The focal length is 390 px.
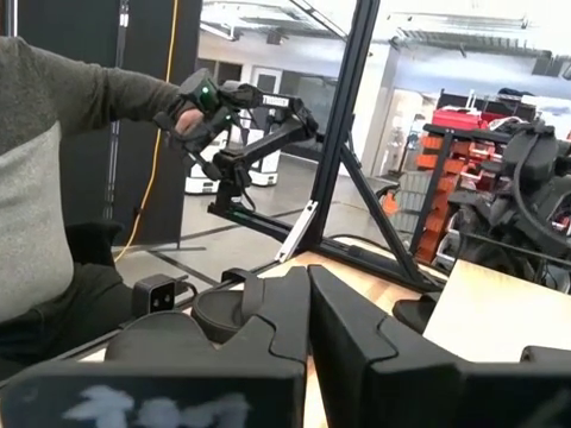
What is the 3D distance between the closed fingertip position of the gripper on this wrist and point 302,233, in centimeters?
63.4

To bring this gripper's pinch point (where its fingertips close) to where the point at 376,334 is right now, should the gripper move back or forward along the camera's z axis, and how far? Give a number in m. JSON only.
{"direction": "back", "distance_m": 0.044}

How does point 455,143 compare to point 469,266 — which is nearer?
point 469,266

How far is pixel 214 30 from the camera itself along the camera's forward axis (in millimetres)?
4627

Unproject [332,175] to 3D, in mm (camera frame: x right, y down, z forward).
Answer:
(91, -75, 756)

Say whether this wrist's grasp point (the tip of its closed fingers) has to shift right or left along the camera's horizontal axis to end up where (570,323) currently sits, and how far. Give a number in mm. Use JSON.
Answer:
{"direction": "right", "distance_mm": 242}

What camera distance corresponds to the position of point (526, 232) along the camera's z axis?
54.0 cm

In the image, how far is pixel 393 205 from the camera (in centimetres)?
272.7

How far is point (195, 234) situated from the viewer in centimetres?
275.7

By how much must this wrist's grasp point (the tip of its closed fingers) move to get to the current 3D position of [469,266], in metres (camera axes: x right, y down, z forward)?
(0.202, 0.041, 0.333)

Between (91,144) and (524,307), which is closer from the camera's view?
(524,307)

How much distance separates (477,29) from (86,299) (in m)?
4.318

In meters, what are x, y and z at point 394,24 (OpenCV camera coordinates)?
(1.158, -2.028, 4.136)

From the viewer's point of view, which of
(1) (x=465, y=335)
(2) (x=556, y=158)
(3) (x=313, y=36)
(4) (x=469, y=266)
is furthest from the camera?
(3) (x=313, y=36)

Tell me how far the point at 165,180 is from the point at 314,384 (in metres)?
2.016

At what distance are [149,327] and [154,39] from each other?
197.8cm

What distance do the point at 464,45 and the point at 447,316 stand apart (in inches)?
178.78

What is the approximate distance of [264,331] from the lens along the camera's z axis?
0.066m

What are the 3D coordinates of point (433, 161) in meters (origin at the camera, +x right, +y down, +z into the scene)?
(0.915, -0.328, 2.419)

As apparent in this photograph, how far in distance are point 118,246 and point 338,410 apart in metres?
2.263

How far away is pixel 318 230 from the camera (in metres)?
0.778

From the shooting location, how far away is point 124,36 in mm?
1846

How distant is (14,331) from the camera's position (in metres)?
0.622

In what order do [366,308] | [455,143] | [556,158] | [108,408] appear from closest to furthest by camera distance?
[108,408] → [366,308] → [556,158] → [455,143]

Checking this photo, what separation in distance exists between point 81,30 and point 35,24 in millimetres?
199

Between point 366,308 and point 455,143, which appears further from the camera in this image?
point 455,143

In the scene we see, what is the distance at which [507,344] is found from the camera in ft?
0.939
